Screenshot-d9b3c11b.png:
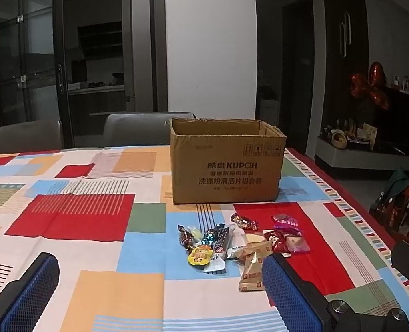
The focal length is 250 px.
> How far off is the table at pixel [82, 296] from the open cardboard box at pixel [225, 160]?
13.8 inches
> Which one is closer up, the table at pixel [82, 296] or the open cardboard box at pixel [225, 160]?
the table
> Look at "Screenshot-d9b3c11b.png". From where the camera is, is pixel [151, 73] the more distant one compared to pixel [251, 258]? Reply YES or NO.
YES
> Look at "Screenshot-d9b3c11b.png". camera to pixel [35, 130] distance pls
33.3 inches
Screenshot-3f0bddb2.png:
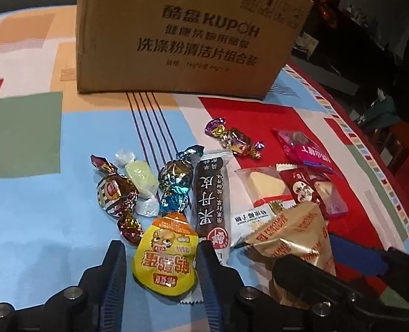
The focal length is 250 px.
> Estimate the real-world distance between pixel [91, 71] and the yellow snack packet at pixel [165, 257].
6.8 inches
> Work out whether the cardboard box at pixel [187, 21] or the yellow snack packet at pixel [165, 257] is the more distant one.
the cardboard box
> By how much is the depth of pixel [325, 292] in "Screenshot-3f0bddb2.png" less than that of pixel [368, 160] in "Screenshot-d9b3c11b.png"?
88.5 inches
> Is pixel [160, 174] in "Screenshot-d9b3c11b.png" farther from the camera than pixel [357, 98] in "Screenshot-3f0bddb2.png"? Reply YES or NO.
NO
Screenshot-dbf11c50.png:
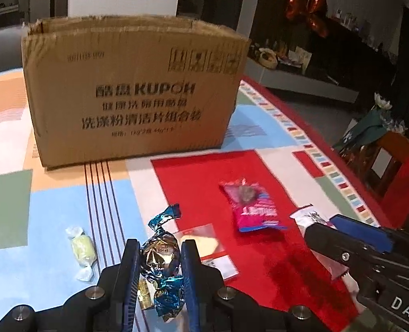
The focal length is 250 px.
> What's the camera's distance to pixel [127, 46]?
7.6 inches
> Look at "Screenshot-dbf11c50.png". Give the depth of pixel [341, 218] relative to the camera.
6.9 inches
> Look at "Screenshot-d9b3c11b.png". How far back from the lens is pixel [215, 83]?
61.2 inches
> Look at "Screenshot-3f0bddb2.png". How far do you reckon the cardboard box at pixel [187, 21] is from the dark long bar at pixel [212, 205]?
6.3 inches
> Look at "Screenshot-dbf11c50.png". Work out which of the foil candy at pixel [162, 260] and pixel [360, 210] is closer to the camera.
the foil candy at pixel [162, 260]
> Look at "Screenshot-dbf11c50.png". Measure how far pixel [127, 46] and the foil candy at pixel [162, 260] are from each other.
7.0 inches
